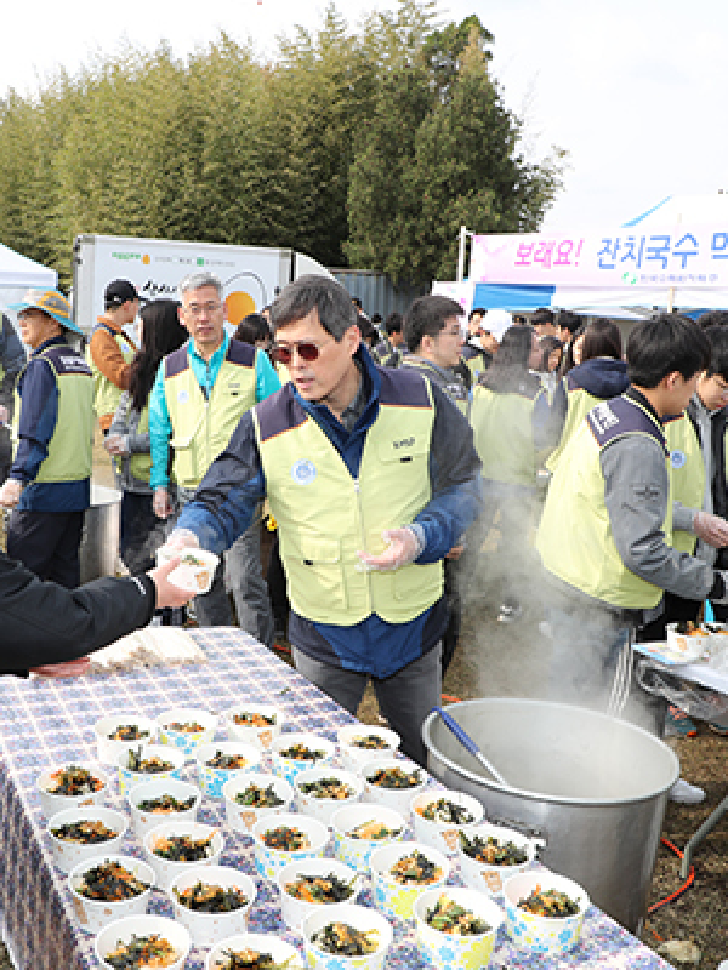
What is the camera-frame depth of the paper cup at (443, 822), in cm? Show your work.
Edge pixels: (411, 819), (484, 819)
Actual span across the line of sight ~ 15.7 cm
Span in pixels = 484 - 411 = 73 px
Focal length ~ 850 px
Distance from the camera = focal length * actual span / span in pixels = 850 * 15.7 / 73 = 182.8 cm
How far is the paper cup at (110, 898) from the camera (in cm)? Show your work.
Edge pixels: (74, 905), (154, 872)
Actual span across the line of sight ~ 15.4 cm
Span in pixels = sqrt((154 - 74)**2 + (905 - 872)**2) = 87 px
Distance from the camera = focal length * actual span / span in pixels = 850 * 15.4 / 87 = 150.5 cm
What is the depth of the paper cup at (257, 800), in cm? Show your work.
Edge pixels: (223, 798), (293, 798)
Actual span across the line of sight ~ 15.6 cm
Span in pixels = 293 - 223 = 70 px
Distance from the camera = focal length * actual span / span in pixels = 850 * 15.6 / 70 = 189.4 cm
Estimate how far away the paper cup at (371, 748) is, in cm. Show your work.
Edge pixels: (337, 744), (399, 744)
Actual span across the line of sight ~ 16.2 cm
Span in pixels = 399 - 337 = 62 px
Distance from the camera = focal length * actual span / span in pixels = 850 * 16.2 / 62 = 222.1 cm
